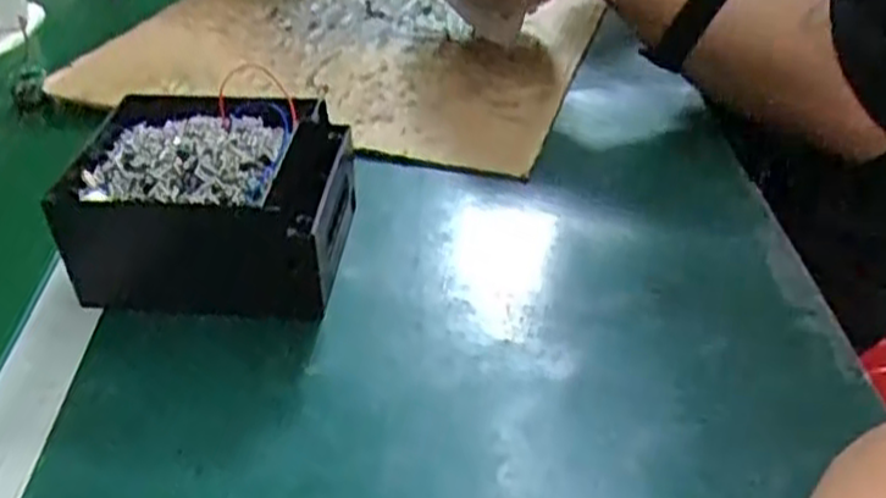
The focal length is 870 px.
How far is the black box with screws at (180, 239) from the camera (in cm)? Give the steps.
Endpoints: (41, 207), (356, 207)
Actual size ≈ 18.4 cm
Size in the image = 356 - 41 = 315 px
Depth = focal length * actual size / size in the image = 870 * 18.4 / 315 = 50.8 cm
